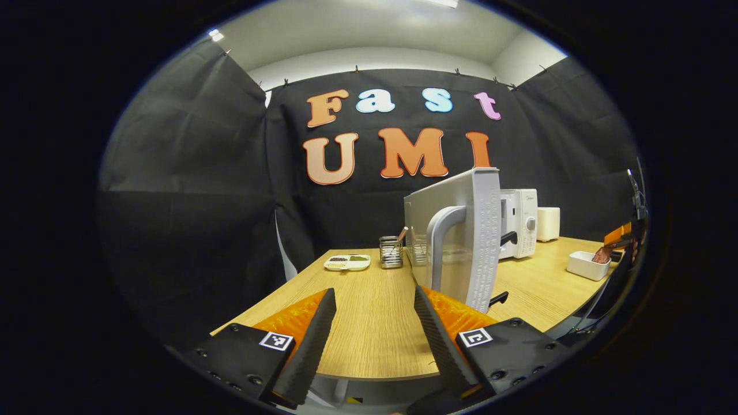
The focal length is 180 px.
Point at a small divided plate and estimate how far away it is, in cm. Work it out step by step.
Location: (347, 262)
Edges: (324, 262), (370, 262)
Size in the image = 370 - 324 = 46 px
True size ≈ 16.4 cm
Distance from the camera = focal length · true size / size in the image = 180 · 16.4 / 46 = 64.2 cm
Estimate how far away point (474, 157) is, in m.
0.883
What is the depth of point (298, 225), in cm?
103.6
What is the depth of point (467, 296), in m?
0.132
